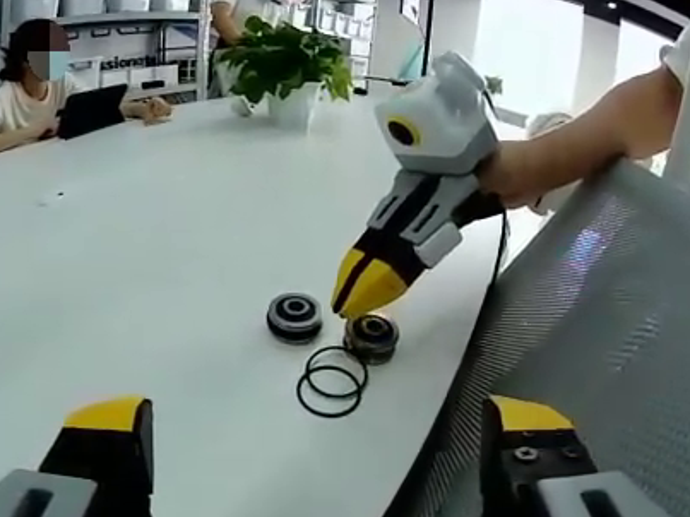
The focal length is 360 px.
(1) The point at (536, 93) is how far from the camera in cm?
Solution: 444.9 cm
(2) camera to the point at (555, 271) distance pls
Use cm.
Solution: 27.7 cm
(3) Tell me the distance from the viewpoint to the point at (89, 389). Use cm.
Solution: 19.6 cm
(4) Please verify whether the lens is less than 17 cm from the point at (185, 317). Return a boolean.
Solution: False
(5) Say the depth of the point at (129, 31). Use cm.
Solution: 207.1 cm
